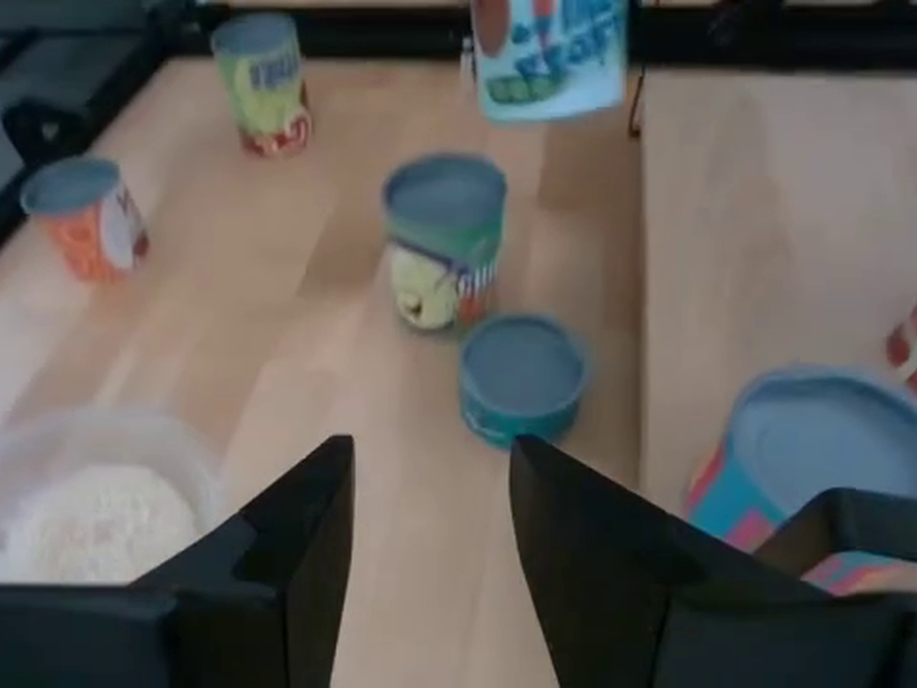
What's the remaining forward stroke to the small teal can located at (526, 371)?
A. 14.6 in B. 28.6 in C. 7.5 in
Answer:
C
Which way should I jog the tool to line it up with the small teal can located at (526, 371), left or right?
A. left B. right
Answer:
B
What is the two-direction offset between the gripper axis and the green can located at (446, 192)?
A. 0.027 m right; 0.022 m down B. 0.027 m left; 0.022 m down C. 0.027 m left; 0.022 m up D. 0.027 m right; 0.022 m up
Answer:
D
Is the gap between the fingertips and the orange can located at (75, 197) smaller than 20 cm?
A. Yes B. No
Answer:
B
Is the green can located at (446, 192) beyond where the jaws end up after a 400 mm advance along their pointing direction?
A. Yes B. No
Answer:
B
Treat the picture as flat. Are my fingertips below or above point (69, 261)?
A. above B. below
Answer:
B
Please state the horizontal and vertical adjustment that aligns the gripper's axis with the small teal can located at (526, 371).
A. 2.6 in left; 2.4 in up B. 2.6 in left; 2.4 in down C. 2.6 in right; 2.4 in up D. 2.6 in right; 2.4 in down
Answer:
D
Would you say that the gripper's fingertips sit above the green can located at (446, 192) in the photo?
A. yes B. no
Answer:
B
